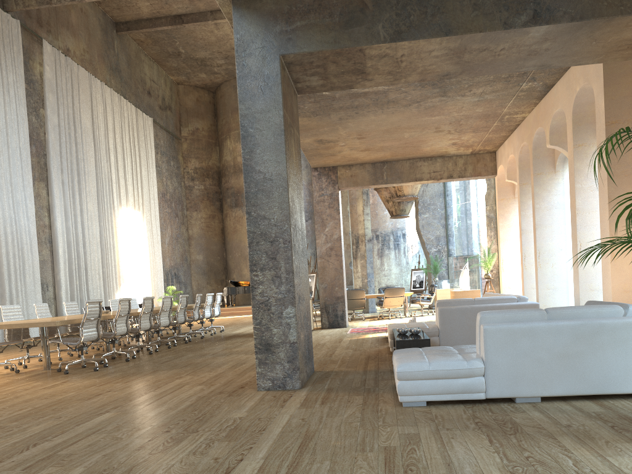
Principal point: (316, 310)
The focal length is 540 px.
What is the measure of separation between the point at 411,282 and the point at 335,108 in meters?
14.1

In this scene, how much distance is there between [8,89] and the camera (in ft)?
46.1

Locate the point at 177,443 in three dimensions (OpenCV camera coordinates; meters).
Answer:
(-0.94, 0.90, 3.67)

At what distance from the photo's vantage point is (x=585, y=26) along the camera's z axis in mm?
5029

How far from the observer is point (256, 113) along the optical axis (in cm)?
530

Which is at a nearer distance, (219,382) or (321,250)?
(219,382)

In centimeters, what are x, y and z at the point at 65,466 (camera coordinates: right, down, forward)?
(-153, 95, 331)

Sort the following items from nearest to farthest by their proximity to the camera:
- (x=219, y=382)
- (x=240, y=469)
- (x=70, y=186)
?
(x=240, y=469) < (x=219, y=382) < (x=70, y=186)

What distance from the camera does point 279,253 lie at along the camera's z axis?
5341 mm

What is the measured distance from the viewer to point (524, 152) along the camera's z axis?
34.3 ft

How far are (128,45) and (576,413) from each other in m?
23.2

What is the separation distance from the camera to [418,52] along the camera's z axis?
5.37m

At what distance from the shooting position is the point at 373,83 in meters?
6.12

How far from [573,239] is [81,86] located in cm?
1627

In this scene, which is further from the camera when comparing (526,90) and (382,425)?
(526,90)

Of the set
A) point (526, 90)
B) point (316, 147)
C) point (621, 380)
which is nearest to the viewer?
point (621, 380)

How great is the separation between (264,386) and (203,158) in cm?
2452

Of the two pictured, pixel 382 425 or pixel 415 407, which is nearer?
pixel 382 425

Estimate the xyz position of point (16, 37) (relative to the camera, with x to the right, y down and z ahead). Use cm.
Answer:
(-802, -729, 1452)

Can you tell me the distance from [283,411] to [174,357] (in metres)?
4.89

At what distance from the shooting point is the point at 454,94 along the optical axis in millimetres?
8406

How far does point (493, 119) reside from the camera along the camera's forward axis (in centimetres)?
985

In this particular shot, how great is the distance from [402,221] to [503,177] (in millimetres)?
13789
